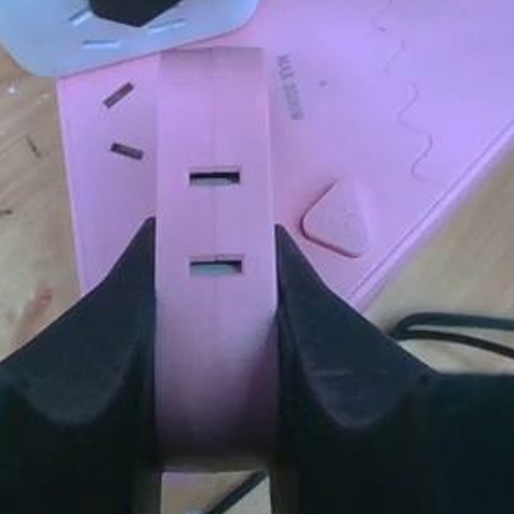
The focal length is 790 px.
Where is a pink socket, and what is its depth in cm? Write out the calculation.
Position in the image: (215, 238)
Opposite edges: (215, 48), (215, 465)
Span in pixels = 465 - 48 = 417 px
True span ≈ 5.8 cm
Distance from the camera = focal length × true span / span in pixels = 790 × 5.8 / 417 = 11.0 cm
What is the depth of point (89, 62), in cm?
16.6
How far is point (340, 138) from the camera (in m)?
0.163
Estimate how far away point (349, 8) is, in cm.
17.7
